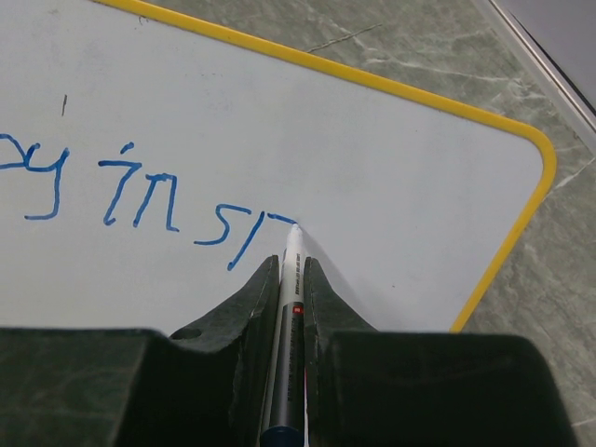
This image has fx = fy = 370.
(1) is the white-and-grey marker near (289, 325) closer than 20 cm to the camera
True or false?
Solution: True.
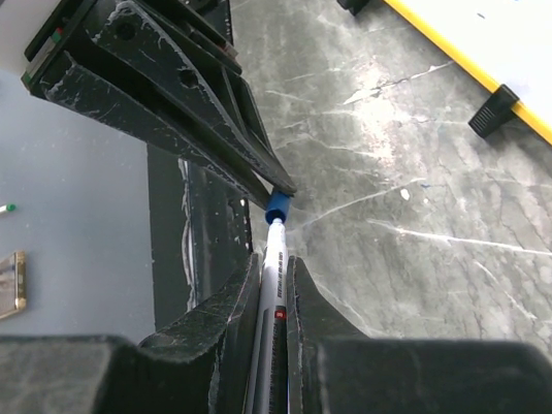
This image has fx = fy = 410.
(2) is the white marker near (269, 323) closer than 22 cm to the camera
True or false?
Solution: True.
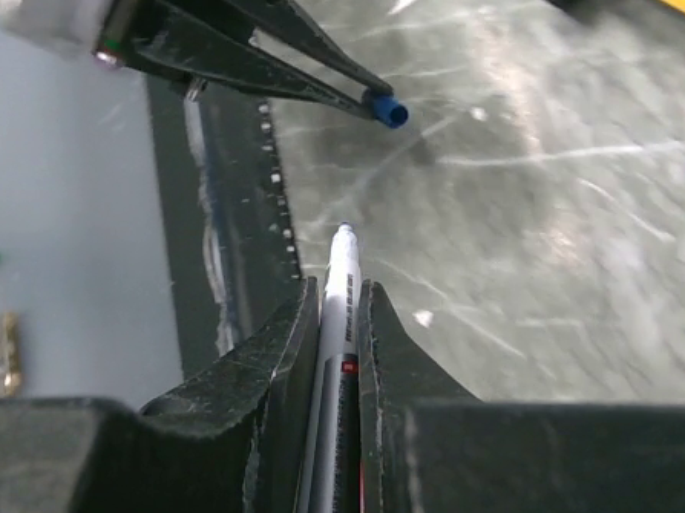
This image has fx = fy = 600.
(3) is the marker near (337, 372) closer than 7 cm to the camera
True or false?
Solution: False.
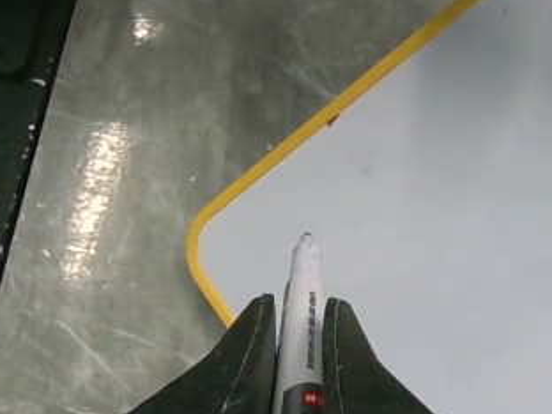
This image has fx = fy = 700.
(4) is the marker near (305, 273) closer than 9 cm to the camera
True or false?
Solution: False.
